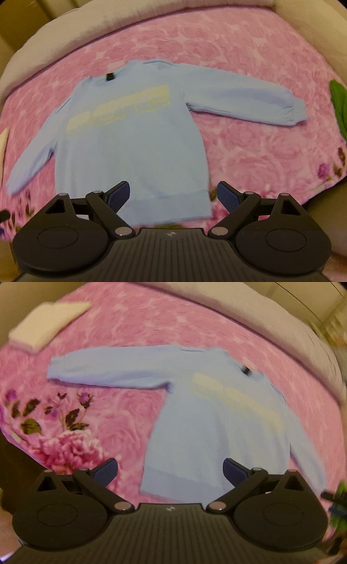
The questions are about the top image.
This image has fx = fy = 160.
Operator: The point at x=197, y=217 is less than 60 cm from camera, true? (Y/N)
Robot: Y.
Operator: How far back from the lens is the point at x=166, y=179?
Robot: Around 36.1 cm.
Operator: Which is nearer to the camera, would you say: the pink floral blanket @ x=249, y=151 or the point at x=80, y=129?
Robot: The pink floral blanket @ x=249, y=151.
